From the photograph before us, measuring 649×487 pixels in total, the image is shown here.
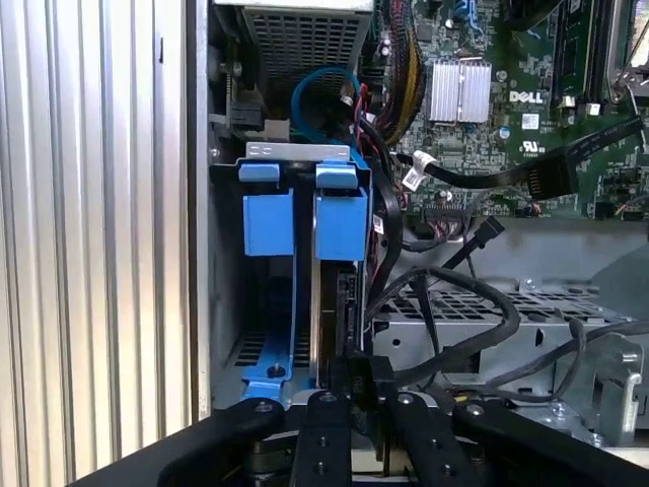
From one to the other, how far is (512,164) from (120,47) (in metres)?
0.319

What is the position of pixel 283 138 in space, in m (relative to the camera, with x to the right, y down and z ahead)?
(-0.023, -0.060, 0.220)

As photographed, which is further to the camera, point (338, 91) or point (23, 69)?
point (23, 69)

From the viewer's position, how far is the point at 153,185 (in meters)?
0.320

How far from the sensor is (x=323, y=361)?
17.8 cm

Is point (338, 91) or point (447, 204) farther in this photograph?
point (447, 204)

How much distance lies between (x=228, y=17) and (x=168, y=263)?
8.49 inches

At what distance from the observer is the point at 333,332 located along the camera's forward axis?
17.6cm

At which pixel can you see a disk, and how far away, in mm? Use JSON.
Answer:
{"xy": [334, 304], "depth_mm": 175}

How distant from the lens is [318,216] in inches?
6.51

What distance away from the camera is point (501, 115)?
11.99 inches

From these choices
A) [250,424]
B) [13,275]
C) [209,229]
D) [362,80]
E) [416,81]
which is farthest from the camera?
[13,275]

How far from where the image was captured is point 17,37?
301 mm

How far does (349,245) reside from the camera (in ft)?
0.549

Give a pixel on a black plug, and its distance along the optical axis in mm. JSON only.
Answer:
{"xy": [359, 366], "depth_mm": 150}

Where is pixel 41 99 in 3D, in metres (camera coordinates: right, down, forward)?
(-0.220, -0.114, 0.307)

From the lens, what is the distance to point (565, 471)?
3.54 inches

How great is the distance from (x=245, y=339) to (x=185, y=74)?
0.212 m

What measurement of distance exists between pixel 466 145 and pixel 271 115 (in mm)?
153
